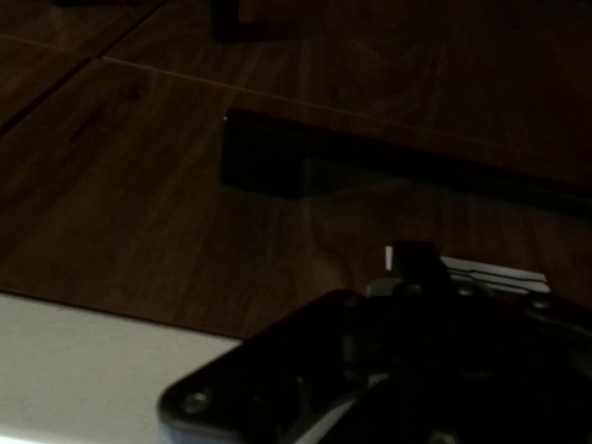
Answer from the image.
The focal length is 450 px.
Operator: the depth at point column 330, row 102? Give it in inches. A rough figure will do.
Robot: 11in
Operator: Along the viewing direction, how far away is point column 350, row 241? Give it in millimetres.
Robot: 187mm
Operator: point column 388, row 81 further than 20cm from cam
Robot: Yes
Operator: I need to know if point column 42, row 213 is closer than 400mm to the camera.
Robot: Yes
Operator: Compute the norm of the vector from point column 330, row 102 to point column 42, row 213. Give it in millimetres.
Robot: 161mm
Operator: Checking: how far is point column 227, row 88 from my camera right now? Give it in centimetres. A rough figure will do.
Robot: 26cm
